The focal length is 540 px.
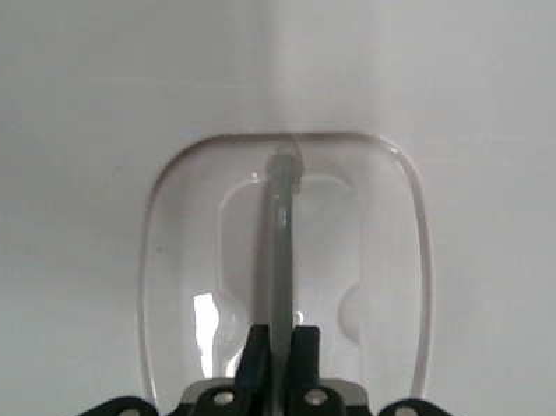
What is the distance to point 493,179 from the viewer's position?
195 millimetres

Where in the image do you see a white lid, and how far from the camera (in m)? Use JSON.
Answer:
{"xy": [48, 110], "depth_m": 0.178}

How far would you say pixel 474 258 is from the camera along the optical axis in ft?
0.662

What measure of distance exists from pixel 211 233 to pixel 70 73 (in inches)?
2.78

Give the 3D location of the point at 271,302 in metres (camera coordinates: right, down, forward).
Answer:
(-0.002, 0.030, 0.179)

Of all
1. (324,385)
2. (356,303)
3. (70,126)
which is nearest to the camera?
(324,385)

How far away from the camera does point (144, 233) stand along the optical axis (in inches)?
7.56

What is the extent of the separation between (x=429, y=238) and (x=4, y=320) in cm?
14.9

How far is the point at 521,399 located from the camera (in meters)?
0.235

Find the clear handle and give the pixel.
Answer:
(282, 236)

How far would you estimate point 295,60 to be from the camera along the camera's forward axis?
0.186 metres

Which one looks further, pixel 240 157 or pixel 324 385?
pixel 240 157

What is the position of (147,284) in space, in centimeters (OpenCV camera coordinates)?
(-4.5, 2.6, 19.5)

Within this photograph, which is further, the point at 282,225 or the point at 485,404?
the point at 485,404

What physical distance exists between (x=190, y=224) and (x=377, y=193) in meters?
0.067

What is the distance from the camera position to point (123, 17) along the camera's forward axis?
176 mm

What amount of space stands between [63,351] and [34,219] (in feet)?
0.151

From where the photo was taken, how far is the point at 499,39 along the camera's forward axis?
183 mm

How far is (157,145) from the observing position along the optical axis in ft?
0.612
